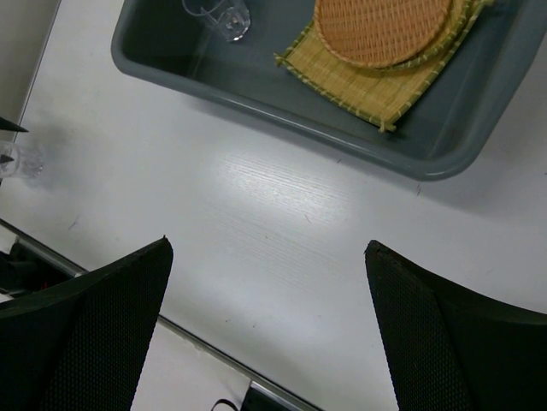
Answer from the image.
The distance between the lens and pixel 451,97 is 0.450 metres.
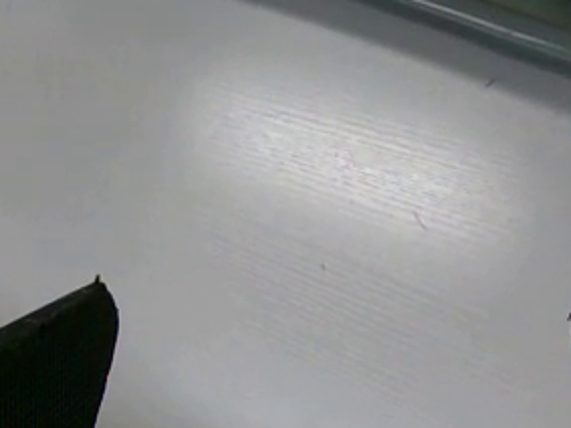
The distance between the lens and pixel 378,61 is 0.516 metres.
